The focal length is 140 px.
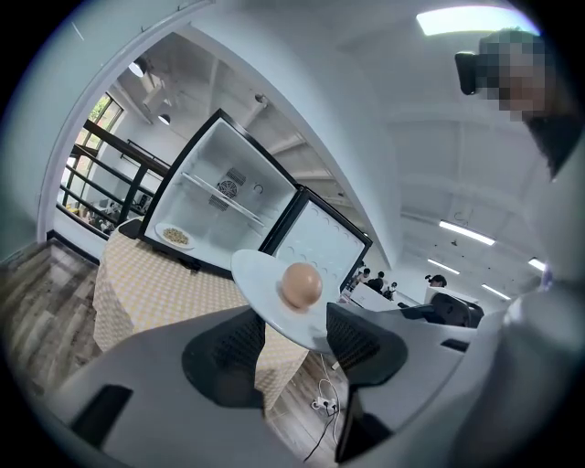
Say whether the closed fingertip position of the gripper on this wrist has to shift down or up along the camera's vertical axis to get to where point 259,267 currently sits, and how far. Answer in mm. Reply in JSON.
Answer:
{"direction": "up", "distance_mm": 26}

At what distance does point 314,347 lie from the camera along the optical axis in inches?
2.91

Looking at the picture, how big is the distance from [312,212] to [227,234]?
42.5 centimetres

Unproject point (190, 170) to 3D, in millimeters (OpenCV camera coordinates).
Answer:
(-393, -247, 428)

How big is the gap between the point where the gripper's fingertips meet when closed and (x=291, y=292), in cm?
1.3

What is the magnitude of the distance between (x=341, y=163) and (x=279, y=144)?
3082 mm

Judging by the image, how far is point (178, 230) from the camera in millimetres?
428

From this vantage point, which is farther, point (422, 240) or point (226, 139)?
point (422, 240)

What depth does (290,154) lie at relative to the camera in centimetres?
411.6

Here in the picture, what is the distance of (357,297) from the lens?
1.553 meters

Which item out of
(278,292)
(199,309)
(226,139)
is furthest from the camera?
(226,139)

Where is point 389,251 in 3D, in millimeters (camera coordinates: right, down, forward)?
(3062, 535, 3871)

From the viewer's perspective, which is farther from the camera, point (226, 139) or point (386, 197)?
point (386, 197)

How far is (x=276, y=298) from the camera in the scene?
10.0cm

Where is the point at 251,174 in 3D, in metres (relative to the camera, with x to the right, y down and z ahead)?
(-0.200, -0.292, 0.614)

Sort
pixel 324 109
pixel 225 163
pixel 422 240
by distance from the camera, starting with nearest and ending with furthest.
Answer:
pixel 225 163
pixel 324 109
pixel 422 240

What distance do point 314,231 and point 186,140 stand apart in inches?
194.11

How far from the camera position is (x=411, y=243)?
4.208m

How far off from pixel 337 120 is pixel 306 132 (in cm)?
52.8

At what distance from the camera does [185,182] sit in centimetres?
46.1

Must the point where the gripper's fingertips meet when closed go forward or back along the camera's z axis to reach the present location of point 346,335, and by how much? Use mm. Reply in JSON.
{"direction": "back", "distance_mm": 42}

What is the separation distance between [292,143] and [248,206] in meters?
3.818

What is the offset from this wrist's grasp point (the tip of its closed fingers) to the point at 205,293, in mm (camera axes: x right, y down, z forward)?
(-281, 128, 255)

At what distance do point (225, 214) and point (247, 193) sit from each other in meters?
0.147

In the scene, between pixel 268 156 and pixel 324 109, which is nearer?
pixel 268 156

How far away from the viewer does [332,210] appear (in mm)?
560

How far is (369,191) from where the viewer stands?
2.287 meters
